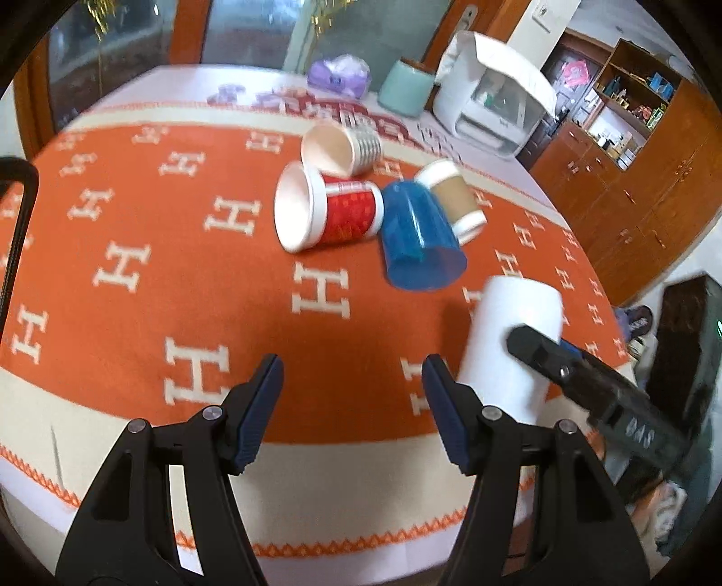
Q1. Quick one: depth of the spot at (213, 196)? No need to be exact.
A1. about 0.26 meters

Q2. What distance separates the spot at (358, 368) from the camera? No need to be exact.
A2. about 0.21 meters

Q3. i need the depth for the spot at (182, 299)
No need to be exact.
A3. about 0.19 meters

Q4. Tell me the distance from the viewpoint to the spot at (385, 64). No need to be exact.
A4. about 0.64 meters

